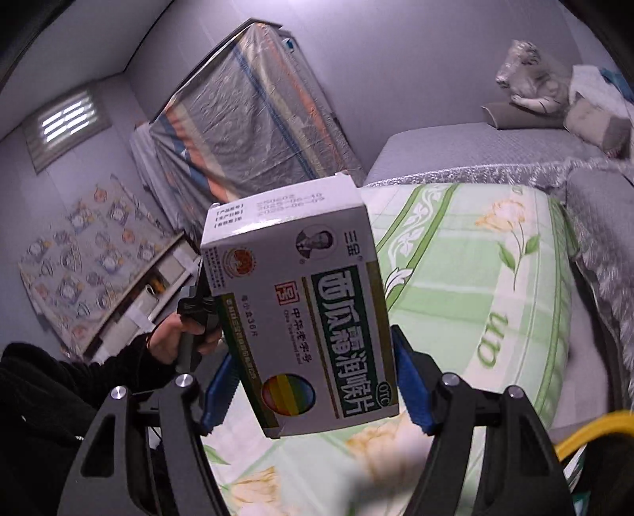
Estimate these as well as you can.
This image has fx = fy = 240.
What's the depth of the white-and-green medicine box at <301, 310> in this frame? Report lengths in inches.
Close to 3.0 in.
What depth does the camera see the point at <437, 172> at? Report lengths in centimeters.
82.8 cm.
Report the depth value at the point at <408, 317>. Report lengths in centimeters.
Its depth is about 28.0 cm.
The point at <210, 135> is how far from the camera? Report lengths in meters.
I'd say 1.531 m.
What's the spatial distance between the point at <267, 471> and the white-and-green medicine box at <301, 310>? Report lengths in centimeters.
My estimate is 23.5 cm.
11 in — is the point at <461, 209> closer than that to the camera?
Nope.
